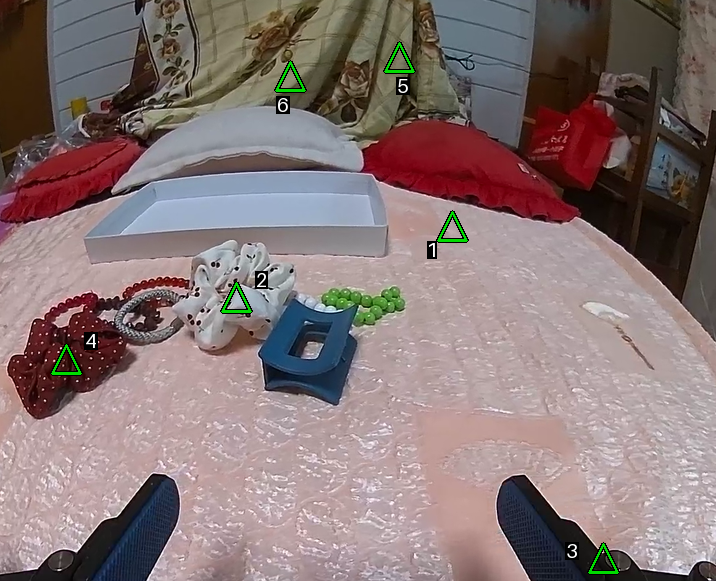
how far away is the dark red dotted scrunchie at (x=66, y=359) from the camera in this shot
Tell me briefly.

The dark red dotted scrunchie at (x=66, y=359) sits about 19.5 centimetres away.

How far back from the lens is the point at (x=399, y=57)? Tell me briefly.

It's 99.5 centimetres away.

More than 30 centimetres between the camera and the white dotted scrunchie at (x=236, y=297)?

no

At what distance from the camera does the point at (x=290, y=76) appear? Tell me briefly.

Around 92.4 centimetres.

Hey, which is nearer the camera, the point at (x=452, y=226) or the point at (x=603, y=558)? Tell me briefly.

The point at (x=603, y=558), I think.

